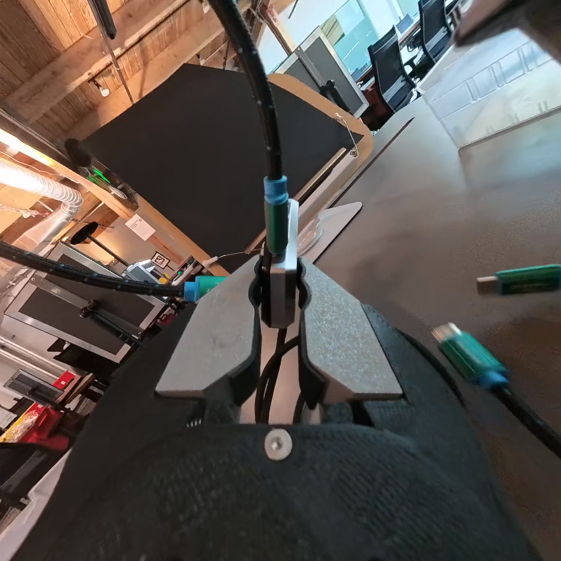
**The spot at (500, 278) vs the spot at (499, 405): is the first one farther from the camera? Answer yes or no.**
yes

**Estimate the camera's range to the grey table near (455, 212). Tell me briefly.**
The depth of the grey table near (455, 212) is 0.249 metres.

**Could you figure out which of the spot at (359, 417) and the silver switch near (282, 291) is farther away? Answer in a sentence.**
Comparing the spot at (359, 417) with the silver switch near (282, 291), the object at greater depth is the silver switch near (282, 291).

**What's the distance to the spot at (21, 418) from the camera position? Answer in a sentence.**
The spot at (21, 418) has a depth from the camera of 2.059 metres.

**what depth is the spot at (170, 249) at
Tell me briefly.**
The depth of the spot at (170, 249) is 4.667 metres.

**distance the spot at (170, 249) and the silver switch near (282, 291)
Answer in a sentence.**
The distance of the spot at (170, 249) from the silver switch near (282, 291) is about 5.082 metres.

